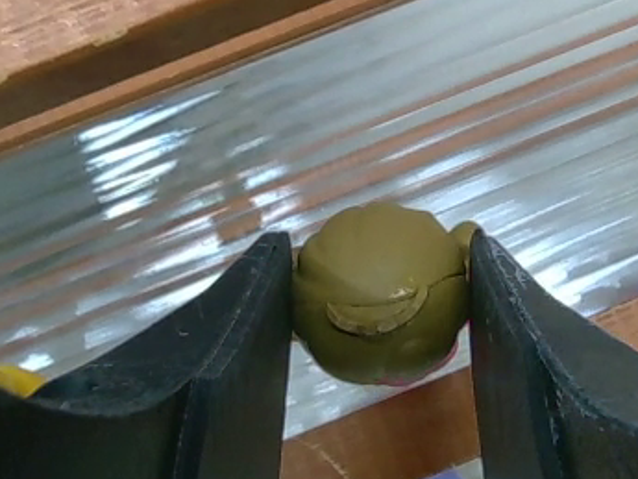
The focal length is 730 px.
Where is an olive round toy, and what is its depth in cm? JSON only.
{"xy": [380, 282], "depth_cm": 13.0}
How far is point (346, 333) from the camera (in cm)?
13.1
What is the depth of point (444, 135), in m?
0.340
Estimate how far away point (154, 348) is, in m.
0.087
